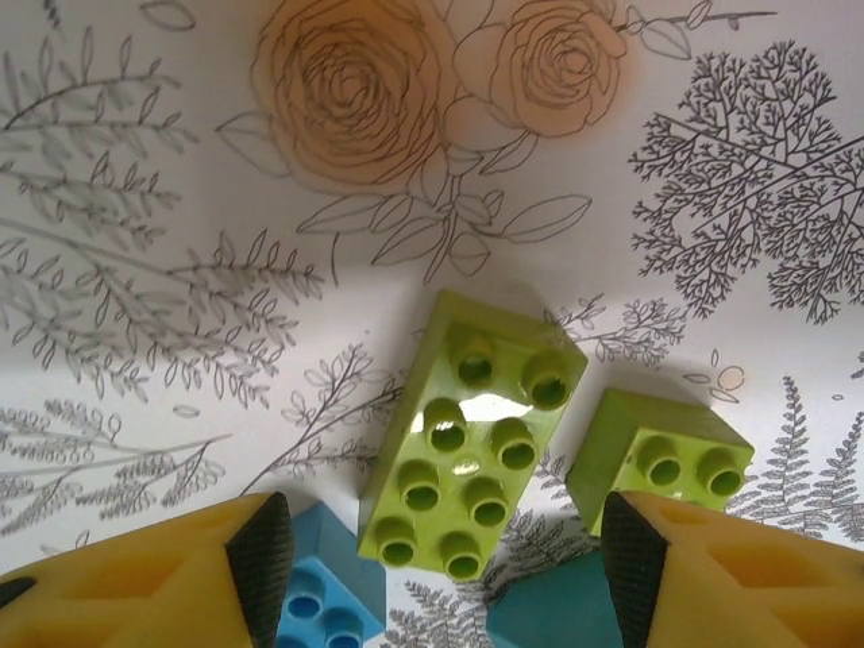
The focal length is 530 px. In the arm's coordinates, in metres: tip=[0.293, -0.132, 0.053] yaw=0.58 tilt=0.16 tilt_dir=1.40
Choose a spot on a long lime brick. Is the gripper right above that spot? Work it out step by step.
Long lime brick: pixel (473, 452)
Where the gripper would land: (435, 456)
Gap right in the image ≈ 0.009 m
Gap up in the image ≈ -0.001 m
Image right, in the arm's axes = (cos(yaw), sin(yaw)) = (cos(0.58), sin(0.58)) = (0.836, 0.548)
Image up, in the arm's axes = (-sin(yaw), cos(yaw)) = (-0.548, 0.836)
Move = gap right × image right + gap up × image up = 0.009 × (0.836, 0.548) + (-0.001) × (-0.548, 0.836) = (0.008, 0.004) m
New position = tip + move = (0.293, -0.132) + (0.008, 0.004) = (0.301, -0.128) m
Distance to move = √(0.008² + 0.004²) = 0.009 m
Lined up (within 0.02 m)? 0.009 < 0.02, so yes
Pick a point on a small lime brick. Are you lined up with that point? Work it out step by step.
Small lime brick: pixel (662, 466)
Where the gripper would land: (435, 456)
Gap right in the image ≈ 0.054 m
Gap up in the image ≈ -0.009 m
Image right, in the arm's axes = (cos(yaw), sin(yaw)) = (cos(0.58), sin(0.58)) = (0.836, 0.548)
Image up, in the arm's axes = (-sin(yaw), cos(yaw)) = (-0.548, 0.836)
Move = gap right × image right + gap up × image up = 0.054 × (0.836, 0.548) + (-0.009) × (-0.548, 0.836) = (0.050, 0.022) m
New position = tip + move = (0.293, -0.132) + (0.050, 0.022) = (0.343, -0.110) m
Distance to move = √(0.050² + 0.022²) = 0.055 m
Lined up (within 0.02 m)? 0.055 ≥ 0.02, so no
